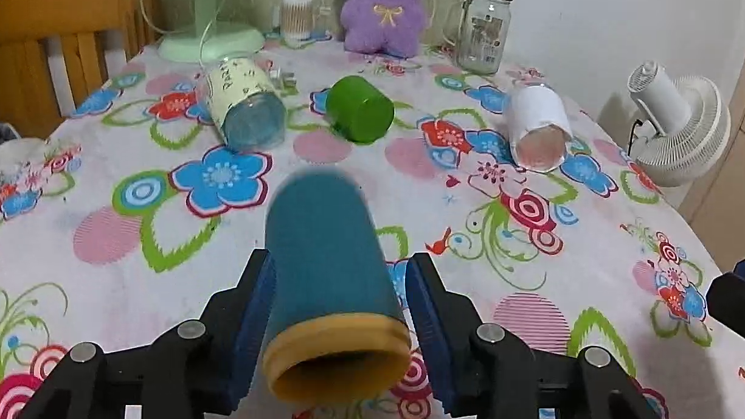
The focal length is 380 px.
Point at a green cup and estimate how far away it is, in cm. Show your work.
Location: (360, 109)
Opposite edges: (329, 89), (385, 134)
Span in pixels = sqrt((385 - 329)^2 + (134 - 89)^2) = 72 px
True span: about 6.8 cm
Depth = focal length * true span / span in pixels = 380 * 6.8 / 72 = 35.9 cm
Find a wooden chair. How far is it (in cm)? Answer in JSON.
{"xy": [31, 36], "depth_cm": 55.6}
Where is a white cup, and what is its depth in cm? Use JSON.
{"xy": [539, 134], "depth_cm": 31.7}
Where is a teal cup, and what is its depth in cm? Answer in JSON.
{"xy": [329, 273], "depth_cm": 13.4}
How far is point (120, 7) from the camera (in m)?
0.55
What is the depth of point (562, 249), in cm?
25.0
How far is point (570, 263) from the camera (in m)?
0.24
